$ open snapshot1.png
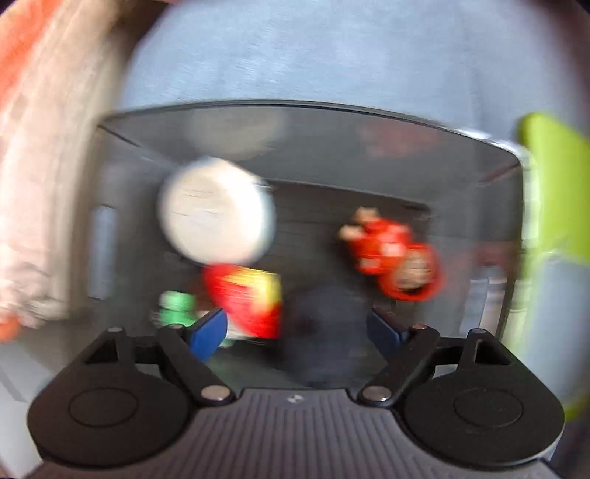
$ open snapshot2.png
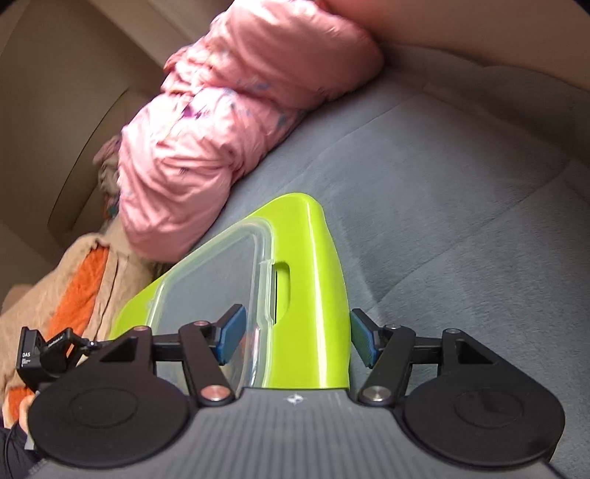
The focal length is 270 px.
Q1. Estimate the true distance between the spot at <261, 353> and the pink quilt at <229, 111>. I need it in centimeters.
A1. approx. 59.5 centimetres

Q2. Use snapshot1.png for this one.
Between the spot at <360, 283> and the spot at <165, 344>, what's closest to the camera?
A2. the spot at <165, 344>

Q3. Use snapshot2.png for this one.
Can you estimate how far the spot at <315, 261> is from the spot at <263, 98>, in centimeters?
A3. approx. 61.1 centimetres

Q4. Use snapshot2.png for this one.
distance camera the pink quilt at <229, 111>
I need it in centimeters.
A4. approx. 57.6 centimetres

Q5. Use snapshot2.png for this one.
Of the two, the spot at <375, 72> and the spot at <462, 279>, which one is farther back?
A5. the spot at <375, 72>

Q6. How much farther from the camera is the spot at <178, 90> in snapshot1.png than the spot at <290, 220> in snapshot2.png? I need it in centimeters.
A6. 7.0 centimetres

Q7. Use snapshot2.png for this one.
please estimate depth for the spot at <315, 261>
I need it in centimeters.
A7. approx. 17.6 centimetres

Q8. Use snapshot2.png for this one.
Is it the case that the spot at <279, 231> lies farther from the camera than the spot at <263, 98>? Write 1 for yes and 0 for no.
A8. 0

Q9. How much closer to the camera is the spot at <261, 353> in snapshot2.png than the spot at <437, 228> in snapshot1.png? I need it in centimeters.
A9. 9.3 centimetres

